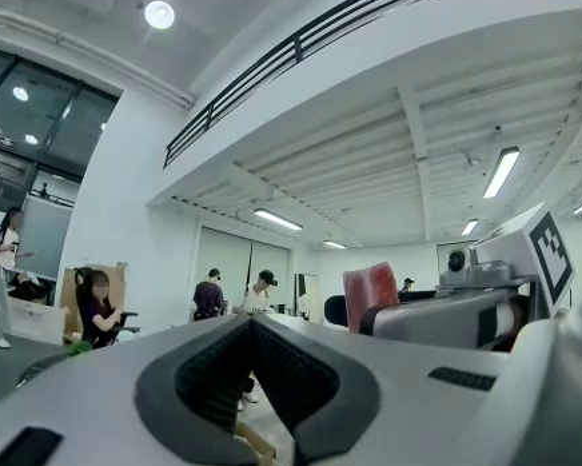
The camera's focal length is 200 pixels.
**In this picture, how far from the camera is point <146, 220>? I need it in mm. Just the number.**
3076

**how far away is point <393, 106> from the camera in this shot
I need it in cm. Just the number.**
147.7

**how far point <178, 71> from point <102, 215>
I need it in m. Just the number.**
3.645

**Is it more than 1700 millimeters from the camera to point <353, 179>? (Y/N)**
Y.

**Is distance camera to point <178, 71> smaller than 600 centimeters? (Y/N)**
Y.

